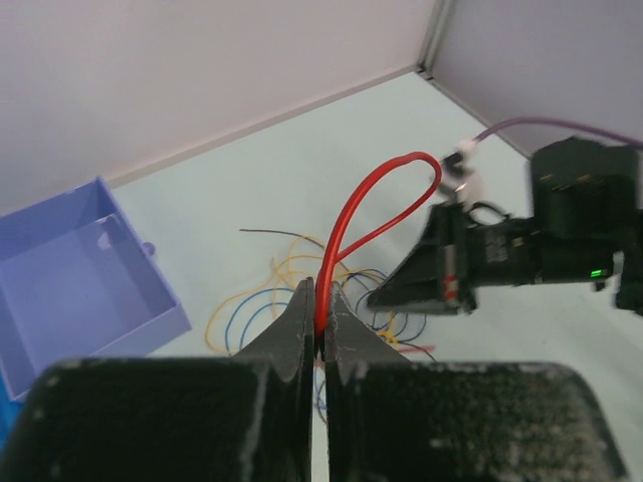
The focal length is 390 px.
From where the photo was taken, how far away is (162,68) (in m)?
0.534

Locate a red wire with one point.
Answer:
(410, 156)

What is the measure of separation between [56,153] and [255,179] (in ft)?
0.895

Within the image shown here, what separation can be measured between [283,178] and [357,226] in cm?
14.5

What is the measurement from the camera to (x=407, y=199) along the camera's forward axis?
24.82 inches

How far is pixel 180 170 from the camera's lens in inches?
24.41

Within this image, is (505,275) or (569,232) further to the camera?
(505,275)

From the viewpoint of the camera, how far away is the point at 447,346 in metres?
0.499

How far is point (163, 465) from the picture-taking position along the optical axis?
0.097ft

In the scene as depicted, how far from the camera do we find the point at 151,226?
1.826 ft

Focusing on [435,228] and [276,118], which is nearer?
[435,228]

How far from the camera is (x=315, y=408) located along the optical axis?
0.090 metres

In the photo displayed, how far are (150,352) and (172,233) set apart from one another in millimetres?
173

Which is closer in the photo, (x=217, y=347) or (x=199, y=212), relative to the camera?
(x=217, y=347)

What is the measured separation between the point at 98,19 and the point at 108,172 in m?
0.224

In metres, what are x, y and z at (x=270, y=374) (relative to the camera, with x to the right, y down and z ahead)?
(-0.006, 0.013, 0.040)

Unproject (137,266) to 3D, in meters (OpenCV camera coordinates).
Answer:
(-0.247, 0.030, 0.513)

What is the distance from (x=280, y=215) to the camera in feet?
1.931
